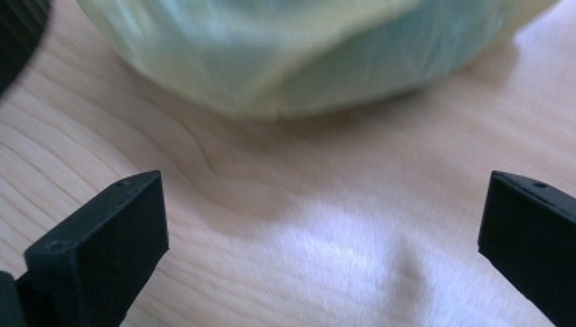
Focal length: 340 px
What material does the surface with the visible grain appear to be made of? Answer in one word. wood
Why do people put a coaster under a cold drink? to protect the furniture from moisture
What distance is the spot at (262, 261) from the camera at? (Unit: cm) Return JSON. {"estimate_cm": 12.6}
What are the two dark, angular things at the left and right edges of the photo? They are most likely the jaws of the gripper that carries the camera.
Give me the range from the camera to the spot at (62, 113). (Unit: cm) Return JSON. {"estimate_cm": 15.3}
Let me know the depth of the spot near (298, 41). (Unit: cm) Return JSON. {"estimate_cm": 9.3}
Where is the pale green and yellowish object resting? on the wooden surface
farther from camera: the spot at (395, 307) or the spot at (508, 146)? Return JSON. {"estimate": "spot at (508, 146)"}
